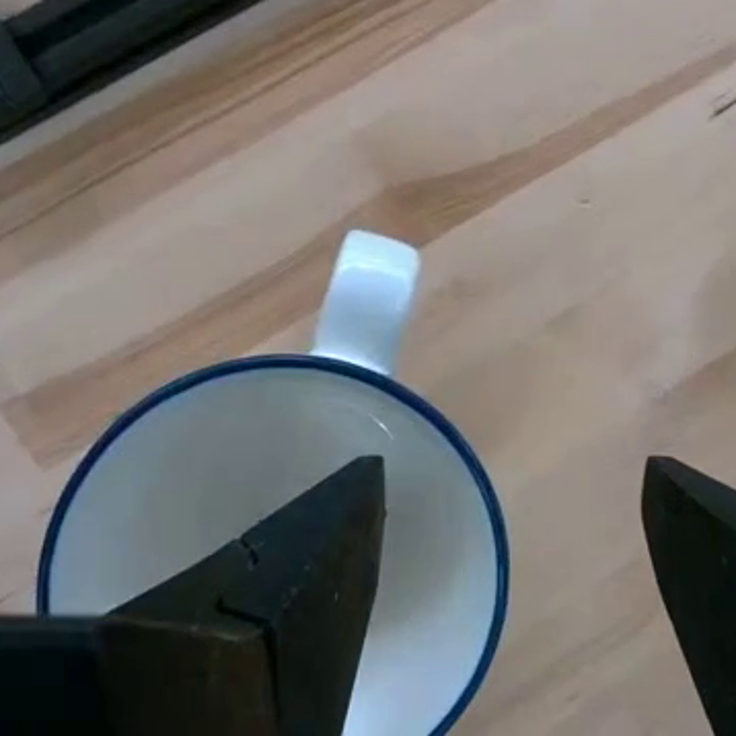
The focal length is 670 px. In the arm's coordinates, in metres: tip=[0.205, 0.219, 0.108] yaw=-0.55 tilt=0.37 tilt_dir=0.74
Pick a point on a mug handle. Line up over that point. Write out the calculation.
Mug handle: pixel (373, 280)
Going straight down, the gripper lands at: (508, 474)
Offset right in the picture: about -0.025 m
Offset up in the picture: about 0.037 m
Picture right, in the arm's axes = (cos(yaw), sin(yaw)) = (cos(-0.55), sin(-0.55)) = (0.853, -0.523)
Picture up, in the arm's axes = (-sin(yaw), cos(yaw)) = (0.523, 0.853)
Move = offset right * picture right + offset up * picture up = -0.025 * (0.853, -0.523) + 0.037 * (0.523, 0.853) = (-0.002, 0.045) m
Target = tip + move = (0.205, 0.219) + (-0.002, 0.045) = (0.203, 0.264) m
Distance to move = sqrt((-0.002)^2 + 0.045^2) = 0.045 m
Lined up to begin with (within 0.02 m)? 0.045 >= 0.02, so no
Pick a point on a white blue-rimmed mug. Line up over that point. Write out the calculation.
White blue-rimmed mug: pixel (241, 434)
Going straight down, the gripper lands at: (508, 474)
Offset right in the picture: about -0.048 m
Offset up in the picture: about 0.008 m
Picture right, in the arm's axes = (cos(yaw), sin(yaw)) = (cos(-0.55), sin(-0.55)) = (0.853, -0.523)
Picture up, in the arm's axes = (-sin(yaw), cos(yaw)) = (0.523, 0.853)
Move = offset right * picture right + offset up * picture up = -0.048 * (0.853, -0.523) + 0.008 * (0.523, 0.853) = (-0.037, 0.032) m
Target = tip + move = (0.205, 0.219) + (-0.037, 0.032) = (0.168, 0.251) m
Distance to move = sqrt((-0.037)^2 + 0.032^2) = 0.049 m
Lined up to begin with (within 0.02 m)? 0.049 >= 0.02, so no
